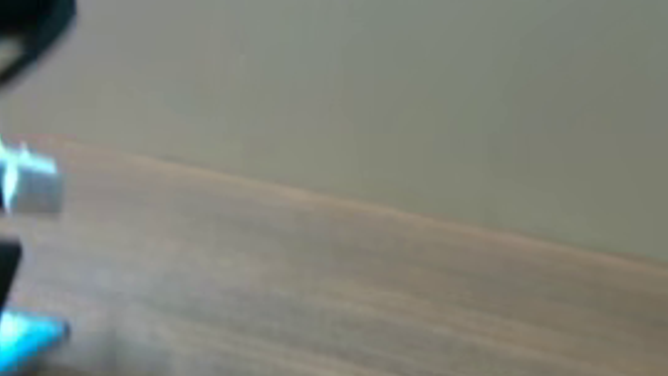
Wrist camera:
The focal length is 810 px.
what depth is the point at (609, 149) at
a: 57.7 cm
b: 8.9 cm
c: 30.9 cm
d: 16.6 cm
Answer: a
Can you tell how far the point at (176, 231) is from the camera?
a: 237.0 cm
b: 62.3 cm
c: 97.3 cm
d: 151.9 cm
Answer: b
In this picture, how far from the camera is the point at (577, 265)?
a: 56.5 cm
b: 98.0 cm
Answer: a
